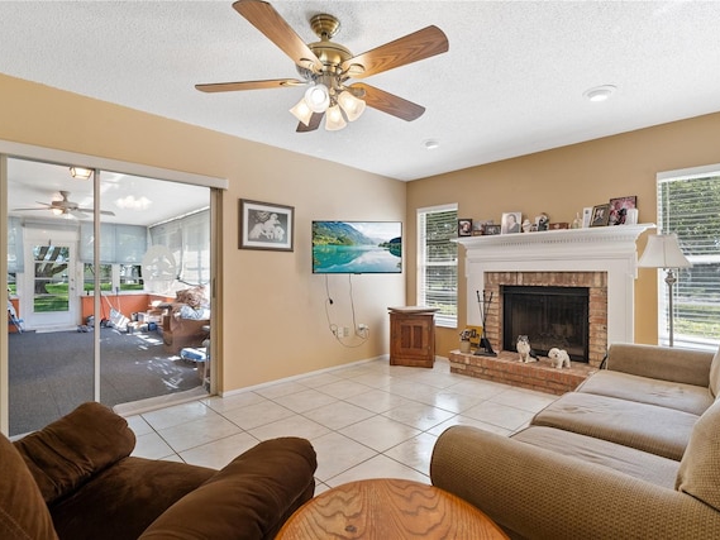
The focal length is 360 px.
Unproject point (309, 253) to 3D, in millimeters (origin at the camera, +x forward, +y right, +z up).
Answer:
(4092, -572, 187)

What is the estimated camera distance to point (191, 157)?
3.23 meters

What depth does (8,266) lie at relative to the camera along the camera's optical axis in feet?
8.24

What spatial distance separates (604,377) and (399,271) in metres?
2.38

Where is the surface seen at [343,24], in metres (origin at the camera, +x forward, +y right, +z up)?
(1.91, -0.09, 1.31)

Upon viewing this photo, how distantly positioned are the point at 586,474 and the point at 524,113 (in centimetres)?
280

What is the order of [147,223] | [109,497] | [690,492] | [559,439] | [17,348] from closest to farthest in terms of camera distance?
[690,492]
[109,497]
[559,439]
[17,348]
[147,223]

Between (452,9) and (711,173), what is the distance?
8.86 feet

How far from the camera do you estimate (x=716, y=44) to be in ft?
6.56

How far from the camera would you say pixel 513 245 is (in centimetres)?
399

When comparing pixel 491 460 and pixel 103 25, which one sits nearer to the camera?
pixel 491 460

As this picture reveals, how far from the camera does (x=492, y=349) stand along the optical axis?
161 inches

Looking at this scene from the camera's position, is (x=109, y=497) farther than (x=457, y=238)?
No

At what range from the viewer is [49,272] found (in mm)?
2757

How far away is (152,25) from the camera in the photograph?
196 centimetres

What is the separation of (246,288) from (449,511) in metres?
2.99

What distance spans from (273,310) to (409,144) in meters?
2.23

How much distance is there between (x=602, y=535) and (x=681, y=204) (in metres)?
3.32

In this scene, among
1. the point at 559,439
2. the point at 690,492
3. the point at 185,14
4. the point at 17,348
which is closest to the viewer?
the point at 690,492

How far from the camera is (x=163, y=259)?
3243mm

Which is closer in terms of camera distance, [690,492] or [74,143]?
[690,492]

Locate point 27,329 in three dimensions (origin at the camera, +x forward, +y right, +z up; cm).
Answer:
(266, -241, -43)

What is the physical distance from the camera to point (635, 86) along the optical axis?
2.46 m
